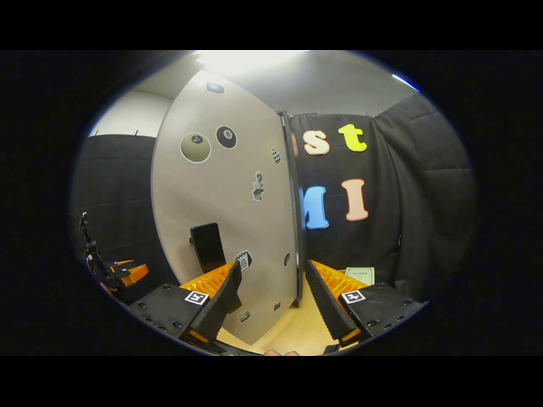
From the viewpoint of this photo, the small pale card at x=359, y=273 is 507 mm away.
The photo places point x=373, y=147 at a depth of 772 mm.
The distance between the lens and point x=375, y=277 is 671 mm.
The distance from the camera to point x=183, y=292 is 62 mm.
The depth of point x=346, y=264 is 807 mm.
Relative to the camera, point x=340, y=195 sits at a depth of 846 mm.
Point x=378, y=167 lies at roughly 756 mm from the camera.
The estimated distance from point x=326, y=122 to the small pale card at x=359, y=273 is 1269 mm.
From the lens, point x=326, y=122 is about 892 mm away.
